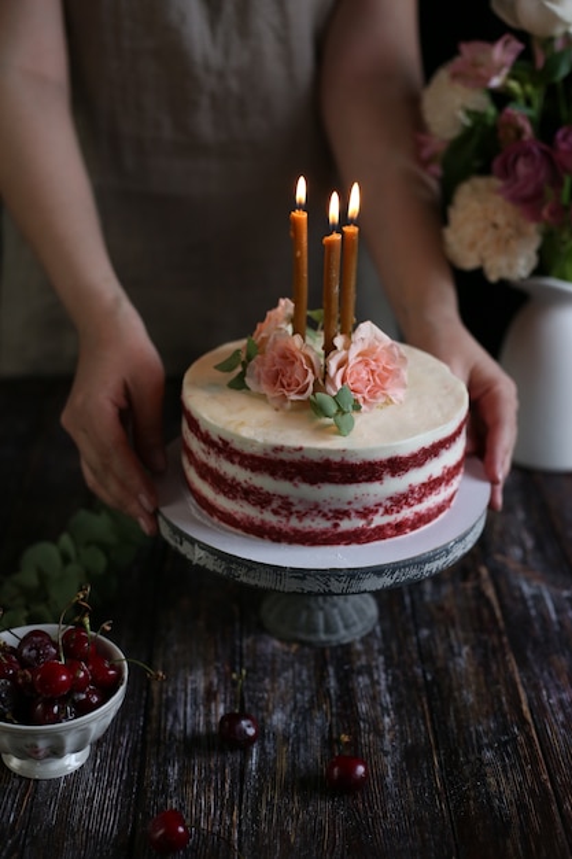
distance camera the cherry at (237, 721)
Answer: about 99.3 cm
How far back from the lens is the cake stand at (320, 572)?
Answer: about 96.1 cm
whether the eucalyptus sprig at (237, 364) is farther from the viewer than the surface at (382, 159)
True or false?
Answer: false
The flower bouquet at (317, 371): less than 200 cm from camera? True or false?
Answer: true
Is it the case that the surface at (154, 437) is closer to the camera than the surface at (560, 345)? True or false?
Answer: true
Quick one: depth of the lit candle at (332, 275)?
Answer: about 96.5 cm
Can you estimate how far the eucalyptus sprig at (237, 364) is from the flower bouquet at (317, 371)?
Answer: about 6.9 cm
